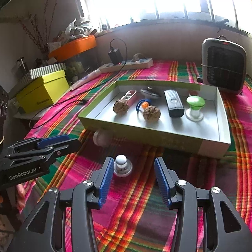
Given 10 cm, is the pink-and-white case @ (129, 95) nearer the camera than that? Reply YES or NO. -> NO
Which one is deeper in the image, the black ribbed remote-like block @ (173, 103) or the shallow green-walled cardboard tray @ (222, 109)? Use a full sentence. -> When the shallow green-walled cardboard tray @ (222, 109) and the black ribbed remote-like block @ (173, 103) are compared by camera distance, the farther is the black ribbed remote-like block.
is the small white knobbed stopper @ (122, 166) more distant from the lens than the blue-and-orange looped clip @ (143, 104)
Reply YES or NO. -> NO
